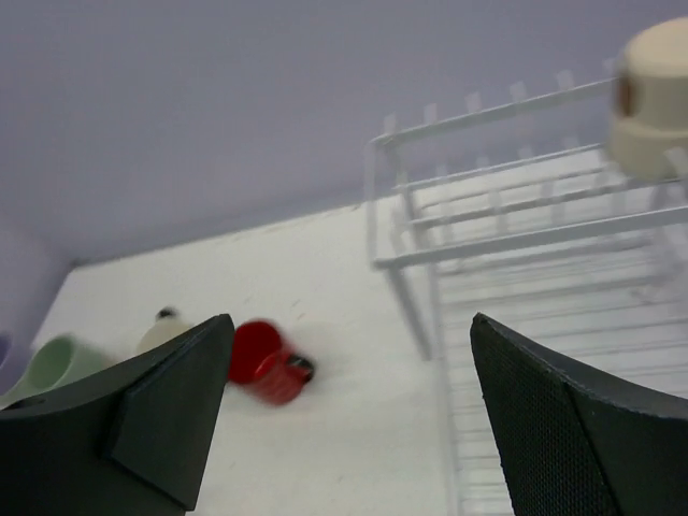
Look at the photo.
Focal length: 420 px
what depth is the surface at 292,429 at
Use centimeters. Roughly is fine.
about 53 cm
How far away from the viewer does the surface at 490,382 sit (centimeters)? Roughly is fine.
about 13 cm
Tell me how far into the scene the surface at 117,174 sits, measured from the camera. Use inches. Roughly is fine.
about 29 in
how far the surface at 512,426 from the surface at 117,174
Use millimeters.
about 813 mm
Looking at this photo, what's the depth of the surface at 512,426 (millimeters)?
about 109 mm
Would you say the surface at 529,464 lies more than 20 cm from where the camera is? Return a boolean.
false
